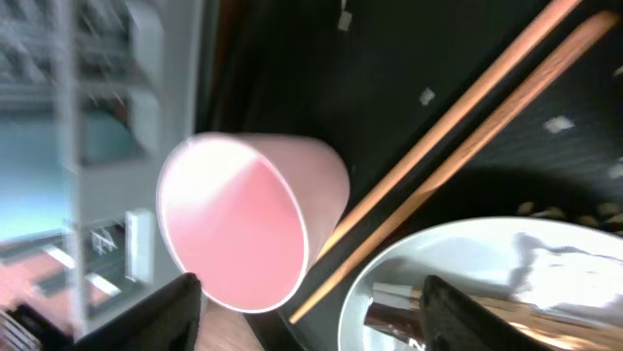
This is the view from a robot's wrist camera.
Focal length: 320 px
Input: Which side of the image has the pale grey-white round plate near x=474, y=252 in it, right or left?
a) right b) left
Output: a
Input: Turn this picture through a half turn: is the pale grey-white round plate near x=474, y=252 then on the left or right of it?
a) left b) right
Output: a
